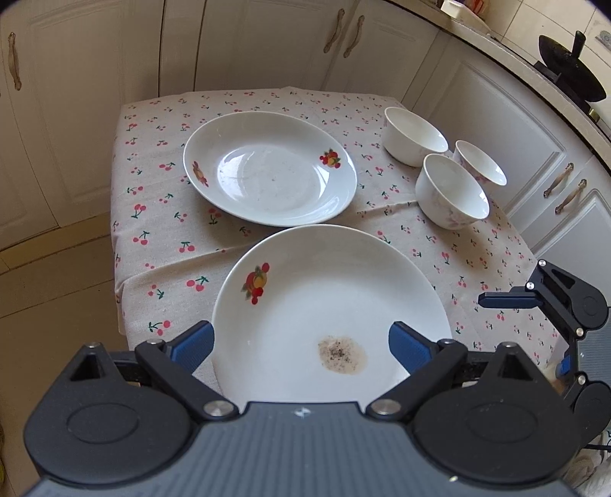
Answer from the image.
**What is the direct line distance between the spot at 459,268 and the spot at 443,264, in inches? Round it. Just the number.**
1

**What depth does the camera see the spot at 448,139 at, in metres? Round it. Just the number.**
0.83

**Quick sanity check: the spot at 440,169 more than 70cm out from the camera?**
no

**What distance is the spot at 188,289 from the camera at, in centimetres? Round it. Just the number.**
21

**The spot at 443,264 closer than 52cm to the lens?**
yes

